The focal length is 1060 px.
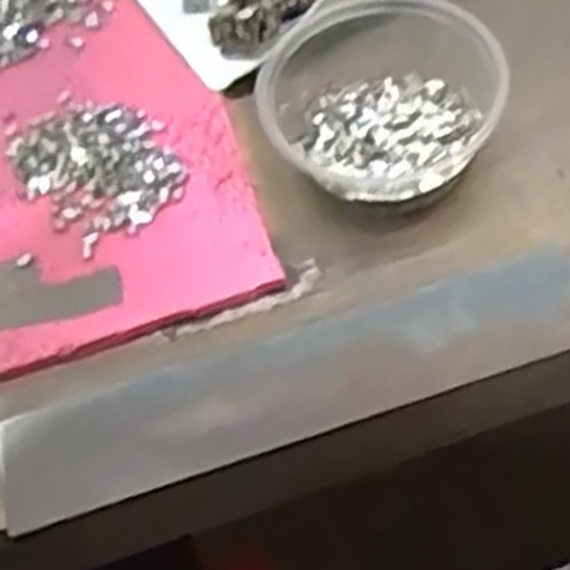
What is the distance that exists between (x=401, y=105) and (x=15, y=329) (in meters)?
0.196

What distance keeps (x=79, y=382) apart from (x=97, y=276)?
4.6 centimetres

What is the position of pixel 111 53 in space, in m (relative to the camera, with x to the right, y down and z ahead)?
(-0.085, -0.115, 0.537)

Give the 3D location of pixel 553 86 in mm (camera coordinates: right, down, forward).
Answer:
(128, -95, 495)

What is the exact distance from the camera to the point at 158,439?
44.4 cm

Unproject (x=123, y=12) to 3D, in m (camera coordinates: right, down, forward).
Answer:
(-0.081, -0.138, 0.547)

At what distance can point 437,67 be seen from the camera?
1.618 feet

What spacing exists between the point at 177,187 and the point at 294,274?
7.0 cm

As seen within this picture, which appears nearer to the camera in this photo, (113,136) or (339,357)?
(339,357)

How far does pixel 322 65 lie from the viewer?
1.716 feet

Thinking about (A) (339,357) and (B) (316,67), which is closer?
(A) (339,357)

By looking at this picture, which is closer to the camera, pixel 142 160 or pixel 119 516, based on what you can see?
pixel 119 516

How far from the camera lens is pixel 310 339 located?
45.3 cm

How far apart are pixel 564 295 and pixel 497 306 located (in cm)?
2.9

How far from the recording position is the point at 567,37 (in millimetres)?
508

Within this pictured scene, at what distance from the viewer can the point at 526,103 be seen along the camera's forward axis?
496 mm

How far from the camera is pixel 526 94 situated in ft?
1.634

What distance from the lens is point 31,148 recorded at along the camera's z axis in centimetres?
51.0

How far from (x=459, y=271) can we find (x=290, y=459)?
0.106 meters

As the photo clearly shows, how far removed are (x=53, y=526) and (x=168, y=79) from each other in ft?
0.686

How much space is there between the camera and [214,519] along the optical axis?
474mm
